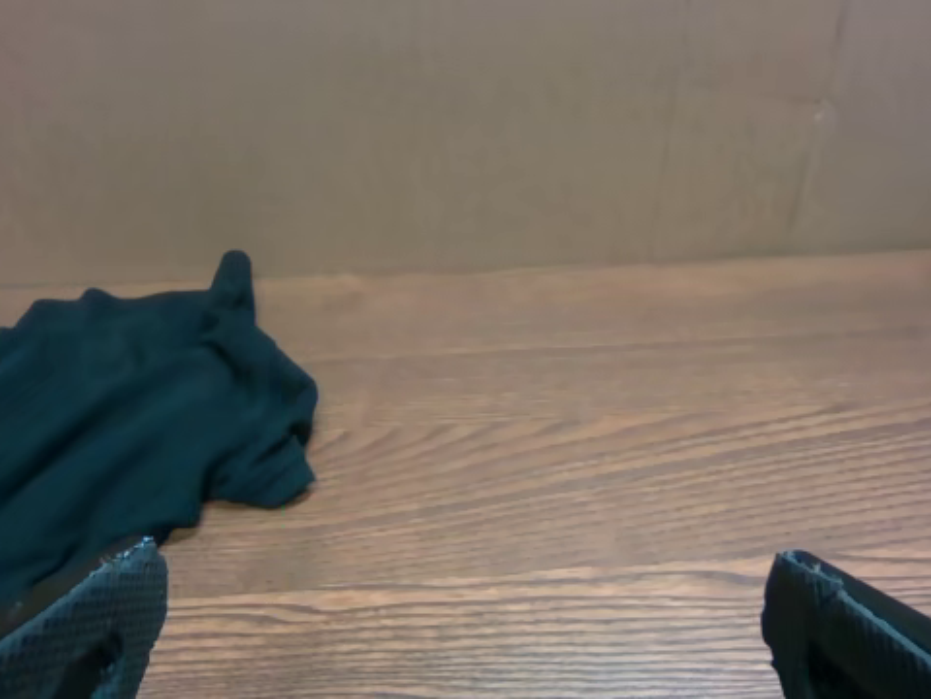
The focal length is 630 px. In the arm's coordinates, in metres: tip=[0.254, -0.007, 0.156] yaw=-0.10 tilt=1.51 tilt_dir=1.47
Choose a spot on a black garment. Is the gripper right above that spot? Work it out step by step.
Black garment: at (43, 447)
Going straight down, the gripper lands: below the image
Offset right in the image ~ -0.229 m
Offset up in the image ~ 0.197 m
Image right, in the arm's axes = (cos(yaw), sin(yaw)) = (cos(-0.10), sin(-0.10)) = (0.995, -0.100)
Image up, in the arm's axes = (-sin(yaw), cos(yaw)) = (0.100, 0.995)
Move = offset right * image right + offset up * image up = -0.229 * (0.995, -0.100) + 0.197 * (0.100, 0.995) = (-0.208, 0.219) m
Goal = tip + move = (0.254, -0.007) + (-0.208, 0.219) = (0.046, 0.212) m
Length of the move = sqrt((-0.208)**2 + 0.219**2) = 0.302 m
Lined up (within 0.02 m)? 0.302 >= 0.02, so no
